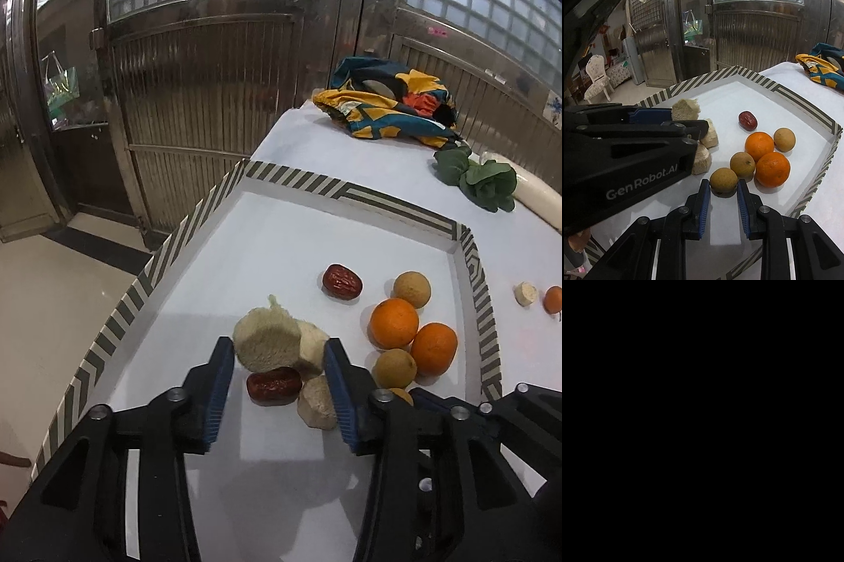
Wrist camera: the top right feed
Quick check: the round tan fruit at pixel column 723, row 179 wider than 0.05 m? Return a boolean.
False
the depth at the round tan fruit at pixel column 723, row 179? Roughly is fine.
0.11 m.
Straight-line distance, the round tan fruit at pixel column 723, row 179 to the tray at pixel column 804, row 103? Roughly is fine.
0.17 m.
